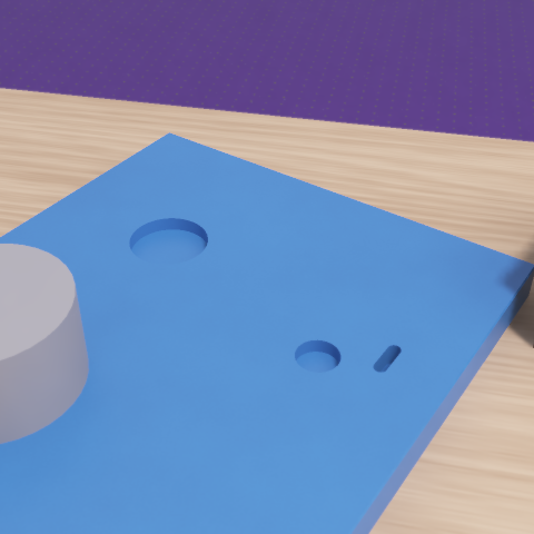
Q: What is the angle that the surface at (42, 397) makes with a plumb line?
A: 0 degrees.
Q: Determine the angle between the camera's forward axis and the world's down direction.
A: 52 degrees.
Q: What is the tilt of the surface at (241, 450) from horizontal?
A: 0 degrees.
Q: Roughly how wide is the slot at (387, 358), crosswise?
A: 0.004 metres.
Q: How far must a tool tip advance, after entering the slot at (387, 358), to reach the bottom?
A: 0.008 metres.
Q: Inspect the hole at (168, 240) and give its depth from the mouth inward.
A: 0.005 metres.
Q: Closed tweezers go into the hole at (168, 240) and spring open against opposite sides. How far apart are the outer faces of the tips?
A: 0.028 metres.
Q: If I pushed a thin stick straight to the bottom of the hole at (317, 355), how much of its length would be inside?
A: 0.005 metres.
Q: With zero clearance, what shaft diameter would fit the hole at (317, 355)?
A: 0.014 metres.
